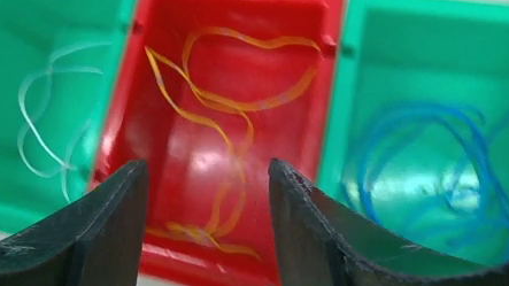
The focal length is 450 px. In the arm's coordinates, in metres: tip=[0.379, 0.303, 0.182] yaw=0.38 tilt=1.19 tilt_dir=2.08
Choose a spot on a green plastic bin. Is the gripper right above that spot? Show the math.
Green plastic bin: at (36, 14)
Where the gripper would land: (282, 212)
Gap right in the picture ≈ -0.168 m
Gap up in the picture ≈ 0.145 m
Picture right, in the arm's axes = (cos(yaw), sin(yaw)) = (cos(0.38), sin(0.38)) = (0.929, 0.371)
Picture up, in the arm's axes = (-sin(yaw), cos(yaw)) = (-0.371, 0.929)
Move = gap right · picture right + gap up · picture up = -0.168 · (0.929, 0.371) + 0.145 · (-0.371, 0.929) = (-0.210, 0.072) m
New position = tip + move = (0.379, 0.303) + (-0.210, 0.072) = (0.169, 0.375) m
Length of the move = √((-0.210)² + 0.072²) = 0.222 m
Lined up (within 0.02 m)? 0.222 ≥ 0.02, so no
